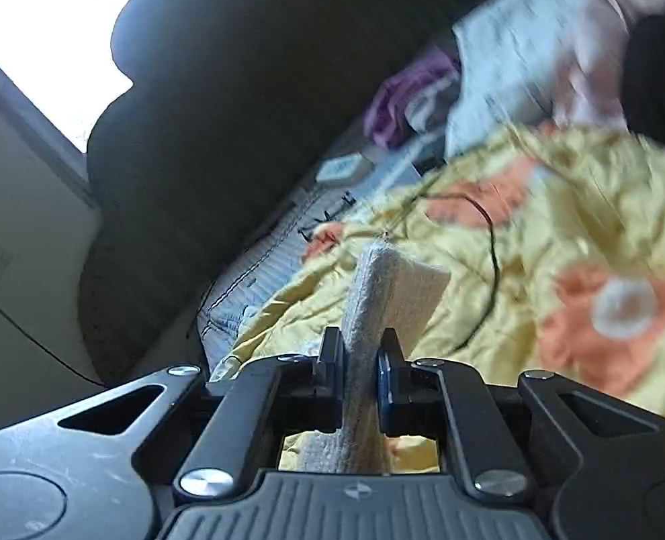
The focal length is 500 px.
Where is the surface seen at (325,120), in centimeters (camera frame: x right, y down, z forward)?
(-2.3, -44.8, 145.7)

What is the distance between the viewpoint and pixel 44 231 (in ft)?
4.304

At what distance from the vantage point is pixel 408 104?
917 millimetres

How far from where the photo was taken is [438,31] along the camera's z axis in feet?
4.945

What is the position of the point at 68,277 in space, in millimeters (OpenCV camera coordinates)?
(-779, 37, 1332)

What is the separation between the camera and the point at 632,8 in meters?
0.378

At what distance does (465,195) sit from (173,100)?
1130 mm

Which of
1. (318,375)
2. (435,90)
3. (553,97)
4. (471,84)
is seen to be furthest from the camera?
(435,90)

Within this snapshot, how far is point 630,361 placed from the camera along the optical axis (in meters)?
0.179

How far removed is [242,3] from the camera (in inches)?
52.71

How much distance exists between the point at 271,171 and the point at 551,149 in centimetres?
112.4

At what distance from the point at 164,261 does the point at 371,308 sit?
1.360 m

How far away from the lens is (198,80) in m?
1.342

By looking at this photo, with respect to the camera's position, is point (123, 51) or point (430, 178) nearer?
point (430, 178)

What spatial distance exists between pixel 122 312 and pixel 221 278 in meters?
0.333

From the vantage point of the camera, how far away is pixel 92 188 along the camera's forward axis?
1316 mm

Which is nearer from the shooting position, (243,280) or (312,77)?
(243,280)

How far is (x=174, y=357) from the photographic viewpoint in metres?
1.414

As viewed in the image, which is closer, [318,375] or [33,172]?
[318,375]

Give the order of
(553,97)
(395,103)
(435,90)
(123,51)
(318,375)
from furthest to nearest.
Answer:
(123,51), (395,103), (435,90), (553,97), (318,375)

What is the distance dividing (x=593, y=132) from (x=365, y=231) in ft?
0.886

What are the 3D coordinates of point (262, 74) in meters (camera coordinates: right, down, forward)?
(-0.210, -0.573, 1.390)

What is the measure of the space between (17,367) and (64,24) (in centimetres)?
107.1
